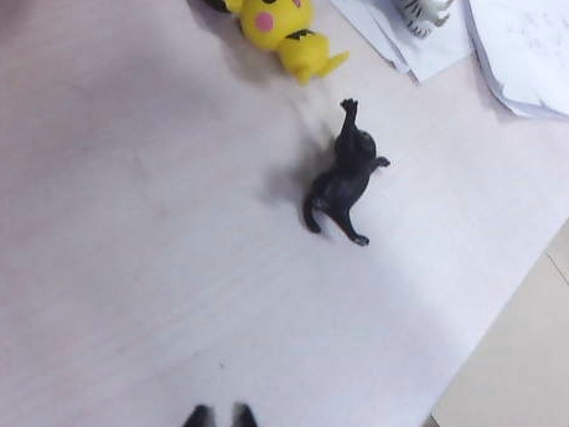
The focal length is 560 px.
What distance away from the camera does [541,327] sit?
1.389 metres

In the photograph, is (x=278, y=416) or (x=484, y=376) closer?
(x=278, y=416)

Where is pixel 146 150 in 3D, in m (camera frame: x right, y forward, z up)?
(-0.053, 0.215, 0.024)

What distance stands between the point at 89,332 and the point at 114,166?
0.060m

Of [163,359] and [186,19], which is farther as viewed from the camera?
[186,19]

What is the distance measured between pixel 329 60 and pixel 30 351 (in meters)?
0.172

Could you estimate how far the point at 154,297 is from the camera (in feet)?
0.656

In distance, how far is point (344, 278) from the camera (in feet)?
0.797

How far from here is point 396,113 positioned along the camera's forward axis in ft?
0.952

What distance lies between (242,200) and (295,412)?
0.276 feet

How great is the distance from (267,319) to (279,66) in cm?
11.7

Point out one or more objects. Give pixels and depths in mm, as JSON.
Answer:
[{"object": "yellow doll", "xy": [277, 14], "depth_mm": 243}, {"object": "black animal doll", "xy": [345, 179], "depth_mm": 237}]

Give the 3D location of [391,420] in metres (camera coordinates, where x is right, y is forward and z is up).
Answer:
(0.044, 0.233, -0.084)

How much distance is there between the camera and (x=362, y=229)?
256 mm

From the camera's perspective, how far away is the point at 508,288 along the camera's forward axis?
293 millimetres

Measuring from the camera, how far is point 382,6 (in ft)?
1.016

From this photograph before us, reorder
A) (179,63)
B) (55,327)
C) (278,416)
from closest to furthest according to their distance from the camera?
(55,327)
(278,416)
(179,63)

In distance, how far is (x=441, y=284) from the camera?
27.1 centimetres
